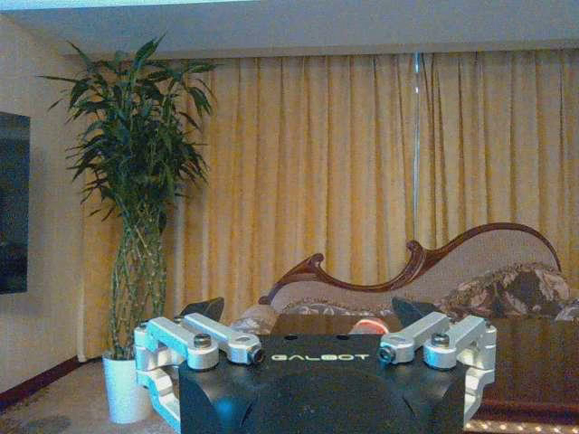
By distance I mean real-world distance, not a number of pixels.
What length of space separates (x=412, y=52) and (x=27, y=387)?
3430 mm

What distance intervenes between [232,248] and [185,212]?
0.449 meters

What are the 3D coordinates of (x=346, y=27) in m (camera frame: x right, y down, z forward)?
(0.336, -1.210, 2.206)

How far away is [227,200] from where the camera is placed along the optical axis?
8.739ft

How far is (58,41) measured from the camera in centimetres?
236.0

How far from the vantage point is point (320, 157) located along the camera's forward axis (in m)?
2.627

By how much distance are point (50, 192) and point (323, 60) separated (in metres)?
2.164

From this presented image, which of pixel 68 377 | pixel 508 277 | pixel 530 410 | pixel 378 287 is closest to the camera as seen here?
pixel 530 410

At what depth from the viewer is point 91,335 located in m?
2.691

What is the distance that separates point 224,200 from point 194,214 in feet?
0.844

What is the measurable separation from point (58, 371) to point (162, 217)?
138.0 cm

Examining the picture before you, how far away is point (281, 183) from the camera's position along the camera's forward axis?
2641mm

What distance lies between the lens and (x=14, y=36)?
213.3cm

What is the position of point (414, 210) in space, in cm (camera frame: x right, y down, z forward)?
(88.3, -7.7, 255.6)

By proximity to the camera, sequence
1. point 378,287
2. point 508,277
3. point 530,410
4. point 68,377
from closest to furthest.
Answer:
point 530,410 → point 508,277 → point 378,287 → point 68,377

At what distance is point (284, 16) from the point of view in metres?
2.072

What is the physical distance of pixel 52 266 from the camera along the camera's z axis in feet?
7.953

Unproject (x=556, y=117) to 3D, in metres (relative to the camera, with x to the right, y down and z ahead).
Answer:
(1.910, -0.744, 2.541)

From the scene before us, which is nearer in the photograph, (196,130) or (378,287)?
(378,287)

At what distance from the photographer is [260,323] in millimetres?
1647

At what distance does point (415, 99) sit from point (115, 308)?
2428 millimetres

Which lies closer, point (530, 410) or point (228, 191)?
point (530, 410)

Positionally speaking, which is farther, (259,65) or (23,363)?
(259,65)
